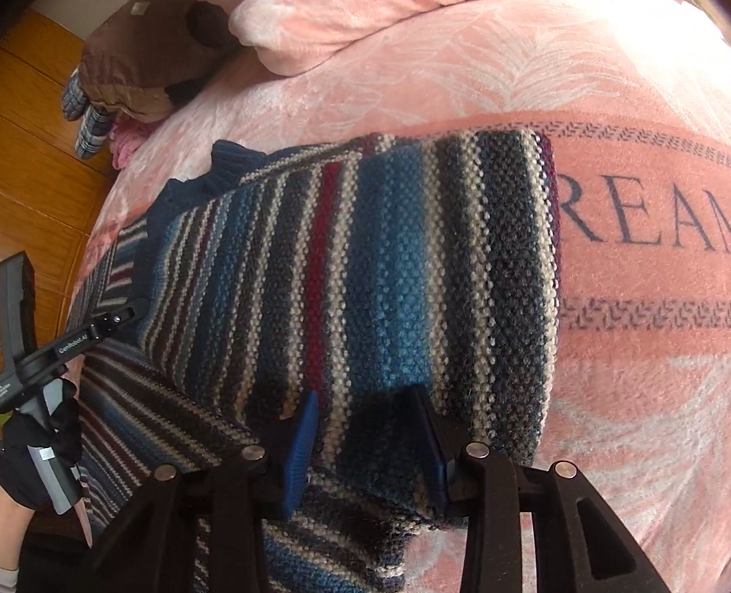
(1) Taking the point at (283, 351) as the closer one, how much farther is the point at (387, 97), in centimetres? Digits only.
Solution: 6
(2) Can you measure the point at (283, 351) to the point at (453, 559), in centimetres? Digits only.
Solution: 13
(3) How far are the point at (558, 417) and the point at (281, 489) from each other, in centimetres? Digits only.
Solution: 10
(4) At what distance from the camera does the point at (558, 417) appear, in centimetres? Digits only.
Solution: 9
(5) Of the point at (284, 470) and the point at (453, 559), which sits deeper in the scene?
Solution: point at (453, 559)
(6) Which would the camera see as farther away: the point at (486, 205) or the point at (281, 489)?
Solution: point at (486, 205)
(7) Compute the norm of the vector from the point at (284, 470) to the point at (486, 205). [centimetres] Digits only.
Solution: 11
